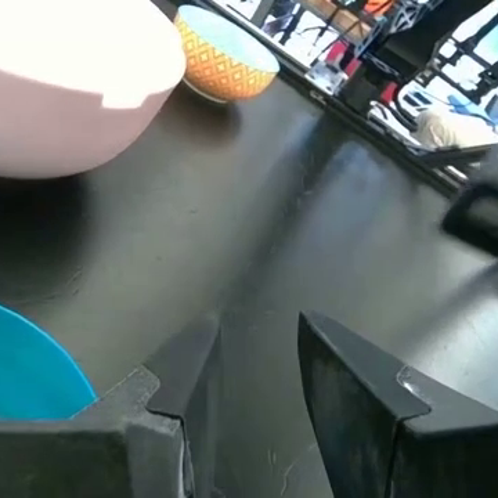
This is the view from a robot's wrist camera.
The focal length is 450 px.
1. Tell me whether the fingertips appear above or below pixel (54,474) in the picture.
Above
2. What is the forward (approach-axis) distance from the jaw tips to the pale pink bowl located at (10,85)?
0.095 m
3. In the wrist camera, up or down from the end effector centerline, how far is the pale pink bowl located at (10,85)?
Up 0.058 m
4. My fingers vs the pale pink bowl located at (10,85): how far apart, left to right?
Left 0.094 m
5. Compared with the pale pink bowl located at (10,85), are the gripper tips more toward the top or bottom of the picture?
Bottom
